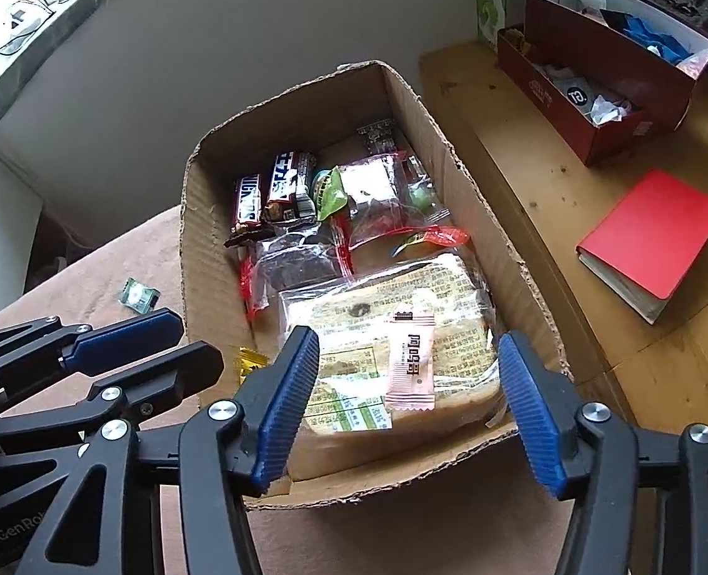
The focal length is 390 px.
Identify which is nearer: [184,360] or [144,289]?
[184,360]

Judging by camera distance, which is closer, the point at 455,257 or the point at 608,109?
the point at 455,257

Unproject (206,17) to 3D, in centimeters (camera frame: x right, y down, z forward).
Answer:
(-27.7, -45.1, 51.4)

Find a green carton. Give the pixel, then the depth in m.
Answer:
(491,0), 0.539 m

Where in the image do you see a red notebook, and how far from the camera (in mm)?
(650, 234), 395 mm

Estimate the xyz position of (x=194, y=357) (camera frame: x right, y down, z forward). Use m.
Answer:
(-0.060, 0.027, 0.135)

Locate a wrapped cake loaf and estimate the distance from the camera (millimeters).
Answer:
[378,344], 193 millimeters

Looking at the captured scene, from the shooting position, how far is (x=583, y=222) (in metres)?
0.47

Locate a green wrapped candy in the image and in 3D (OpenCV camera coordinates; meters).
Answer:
(139, 295), at (-0.192, 0.012, 0.306)

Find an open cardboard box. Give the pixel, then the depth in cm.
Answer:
(197, 244), 24.5 cm

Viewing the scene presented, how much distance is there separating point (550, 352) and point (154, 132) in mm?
820

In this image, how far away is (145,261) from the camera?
325 mm

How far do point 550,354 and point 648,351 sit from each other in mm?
371

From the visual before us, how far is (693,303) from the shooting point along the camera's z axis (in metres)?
0.38

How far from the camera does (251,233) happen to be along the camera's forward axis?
26.5 cm

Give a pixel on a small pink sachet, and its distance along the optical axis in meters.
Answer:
(413, 362), 0.175 meters

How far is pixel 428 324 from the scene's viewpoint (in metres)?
0.19

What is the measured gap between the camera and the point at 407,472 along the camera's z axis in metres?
0.16

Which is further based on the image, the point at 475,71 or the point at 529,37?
the point at 475,71

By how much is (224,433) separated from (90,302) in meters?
0.35

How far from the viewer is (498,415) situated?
0.17 metres

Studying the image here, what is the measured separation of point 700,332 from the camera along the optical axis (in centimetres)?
36.0
